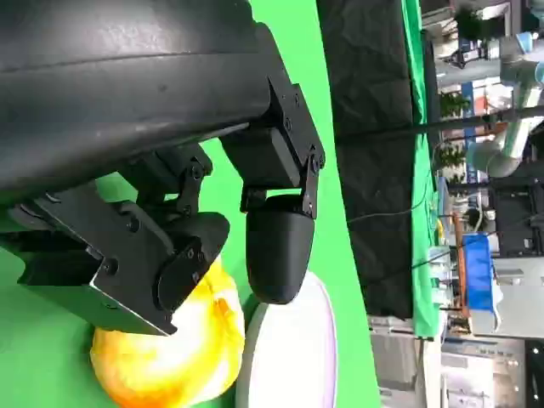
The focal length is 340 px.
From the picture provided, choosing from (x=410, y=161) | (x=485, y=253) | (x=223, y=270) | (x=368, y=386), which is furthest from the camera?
(x=485, y=253)

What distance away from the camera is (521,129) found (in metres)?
1.33

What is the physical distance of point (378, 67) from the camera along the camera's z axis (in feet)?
2.57

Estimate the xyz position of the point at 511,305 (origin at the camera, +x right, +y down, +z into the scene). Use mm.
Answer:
(943, 405, 1331)

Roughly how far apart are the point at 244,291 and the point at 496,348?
21.567 ft

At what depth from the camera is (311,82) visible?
476 mm

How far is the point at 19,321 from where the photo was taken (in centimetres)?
13.3

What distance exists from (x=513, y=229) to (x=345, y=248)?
2.16m

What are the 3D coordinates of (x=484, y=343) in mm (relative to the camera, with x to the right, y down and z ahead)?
(3415, 2284, 5427)

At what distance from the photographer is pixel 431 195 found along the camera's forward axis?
1106 millimetres

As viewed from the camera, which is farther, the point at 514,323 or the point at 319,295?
the point at 514,323

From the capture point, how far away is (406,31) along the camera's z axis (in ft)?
2.40

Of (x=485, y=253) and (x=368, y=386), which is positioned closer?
(x=368, y=386)

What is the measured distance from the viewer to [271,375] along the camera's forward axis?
0.986 ft

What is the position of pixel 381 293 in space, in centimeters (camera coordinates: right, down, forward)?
(33.5, 28.5, 107.1)

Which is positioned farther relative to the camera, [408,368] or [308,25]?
[408,368]

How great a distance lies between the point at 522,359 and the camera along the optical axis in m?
5.12

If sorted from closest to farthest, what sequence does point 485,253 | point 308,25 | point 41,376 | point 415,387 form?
1. point 41,376
2. point 308,25
3. point 485,253
4. point 415,387

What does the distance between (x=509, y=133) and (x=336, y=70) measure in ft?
3.18

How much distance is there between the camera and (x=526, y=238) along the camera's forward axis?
210.4cm

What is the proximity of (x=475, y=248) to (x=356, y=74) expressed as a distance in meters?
0.68

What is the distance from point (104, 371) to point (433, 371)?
1.55 meters

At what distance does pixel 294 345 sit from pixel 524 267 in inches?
64.09
